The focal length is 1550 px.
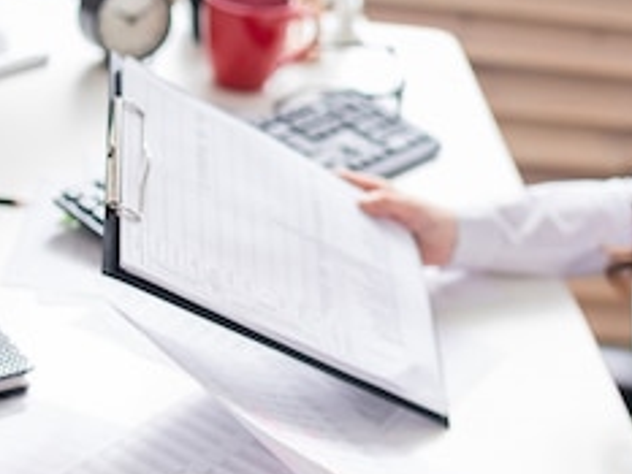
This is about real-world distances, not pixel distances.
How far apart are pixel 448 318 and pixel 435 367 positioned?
0.13m

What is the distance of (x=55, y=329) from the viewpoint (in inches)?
48.7

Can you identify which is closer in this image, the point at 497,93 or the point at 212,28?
the point at 212,28

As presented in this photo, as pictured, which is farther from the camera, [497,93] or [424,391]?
[497,93]

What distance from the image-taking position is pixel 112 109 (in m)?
1.15

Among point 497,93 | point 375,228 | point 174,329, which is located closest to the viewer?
point 174,329

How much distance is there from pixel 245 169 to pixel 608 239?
1.29 ft

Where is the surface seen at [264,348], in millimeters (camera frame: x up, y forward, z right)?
(-86, 1206, -39)

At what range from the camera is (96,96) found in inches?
63.8

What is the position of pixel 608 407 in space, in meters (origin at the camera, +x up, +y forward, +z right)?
(-0.14, 1.24, 0.24)

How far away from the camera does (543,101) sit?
2382 mm

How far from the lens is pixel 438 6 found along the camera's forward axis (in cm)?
229

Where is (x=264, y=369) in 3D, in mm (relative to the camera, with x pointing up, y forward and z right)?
(-100, 1177, -38)

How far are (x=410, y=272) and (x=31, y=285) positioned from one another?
0.32 m

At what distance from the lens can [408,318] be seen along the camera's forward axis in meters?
1.27

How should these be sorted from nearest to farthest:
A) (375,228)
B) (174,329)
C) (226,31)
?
1. (174,329)
2. (375,228)
3. (226,31)

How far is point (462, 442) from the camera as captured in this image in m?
1.17

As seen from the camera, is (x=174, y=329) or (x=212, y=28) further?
(x=212, y=28)

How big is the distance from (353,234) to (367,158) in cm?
22

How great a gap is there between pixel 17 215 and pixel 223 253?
0.32 m

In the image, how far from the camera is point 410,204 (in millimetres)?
1397

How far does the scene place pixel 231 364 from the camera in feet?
3.78

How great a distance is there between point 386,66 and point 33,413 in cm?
78
